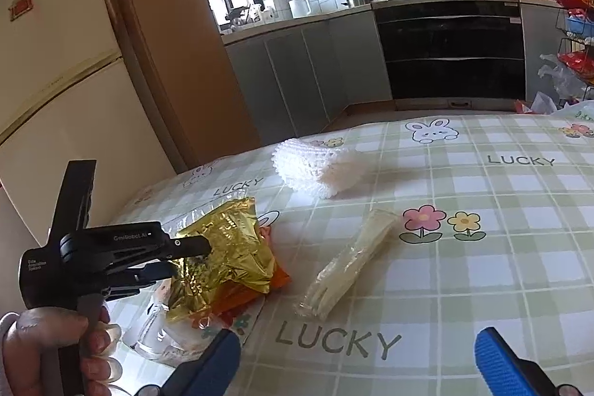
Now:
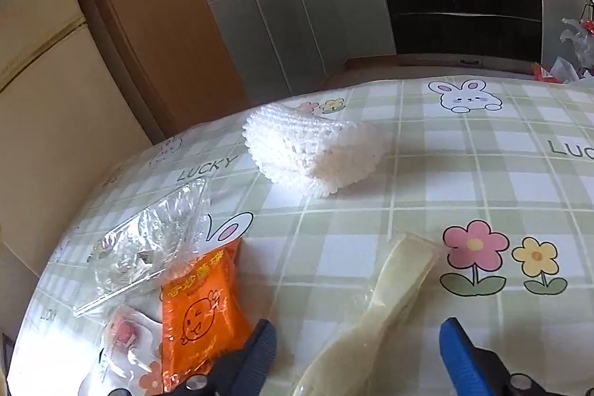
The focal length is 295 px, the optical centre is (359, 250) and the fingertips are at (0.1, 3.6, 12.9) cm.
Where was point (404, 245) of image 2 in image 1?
[375, 216]
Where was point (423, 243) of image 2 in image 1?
[387, 214]
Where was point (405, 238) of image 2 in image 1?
[376, 212]
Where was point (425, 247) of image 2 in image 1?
[388, 216]
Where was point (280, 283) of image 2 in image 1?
[299, 246]
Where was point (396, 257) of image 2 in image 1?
[369, 222]
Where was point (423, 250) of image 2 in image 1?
[386, 218]
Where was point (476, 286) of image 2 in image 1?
[422, 238]
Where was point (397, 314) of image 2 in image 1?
[370, 253]
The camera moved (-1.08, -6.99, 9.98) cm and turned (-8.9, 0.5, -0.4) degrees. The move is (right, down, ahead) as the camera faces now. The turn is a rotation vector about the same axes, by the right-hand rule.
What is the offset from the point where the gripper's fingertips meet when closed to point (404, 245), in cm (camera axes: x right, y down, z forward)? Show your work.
In image 1: (375, 216)
Lens distortion: small
With the camera's turn undone = (375, 216) rotated by (8.9, -0.5, 0.4) degrees = (373, 168)
Parallax in y = 168 - 245 = -77 px
Pixels from centre = 168 - 250 = -82 px
Depth = (focal length * move down - pixels from centre * move ahead) / parallax = (295 * (-6.99) - (-82) * 9.98) / (-77) = (-2062.05 - (-818.36)) / (-77) = -1243.69 / (-77) = 16.2 cm
Right of the camera = (x - centre x) * depth / focal length = (404 - 359) * 16.2 / 295 = 2.5 cm
Down from the camera = (y - centre y) * depth / focal length = (245 - 250) * 16.2 / 295 = -0.3 cm
Offset = (right, down, depth) - fingertips = (2.5, -0.3, 16.2) - (0.1, 3.6, 12.9) = (2.4, -3.9, 3.3) cm
Is that point where the fingertips would close? no
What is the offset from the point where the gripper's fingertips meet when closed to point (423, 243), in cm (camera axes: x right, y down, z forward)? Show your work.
In image 1: (387, 214)
Lens distortion: small
With the camera's turn undone = (387, 214) rotated by (8.9, -0.5, 0.4) degrees = (386, 166)
Parallax in y = 166 - 243 = -77 px
Pixels from centre = 166 - 250 = -84 px
Depth = (focal length * move down - pixels from centre * move ahead) / parallax = (295 * (-6.99) - (-84) * 9.98) / (-77) = (-2062.05 - (-838.32)) / (-77) = -1223.73 / (-77) = 15.9 cm
Right of the camera = (x - centre x) * depth / focal length = (423 - 359) * 15.9 / 295 = 3.4 cm
Down from the camera = (y - centre y) * depth / focal length = (243 - 250) * 15.9 / 295 = -0.4 cm
Offset = (right, down, depth) - fingertips = (3.4, -0.4, 15.9) - (0.1, 3.6, 12.9) = (3.3, -4.0, 3.0) cm
Is that point where the fingertips would close? no
